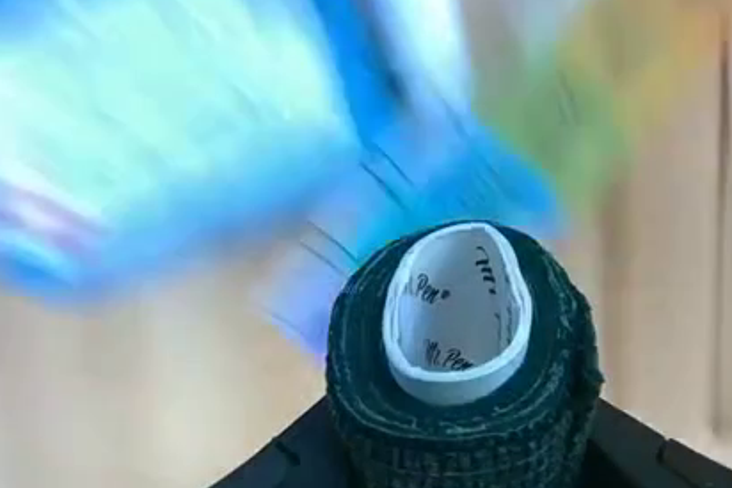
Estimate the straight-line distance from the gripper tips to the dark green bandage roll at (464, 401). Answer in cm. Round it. Around 4 centimeters
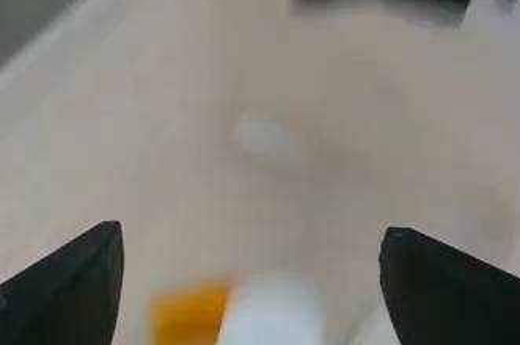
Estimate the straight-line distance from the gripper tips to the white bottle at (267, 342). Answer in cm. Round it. Around 15 centimeters
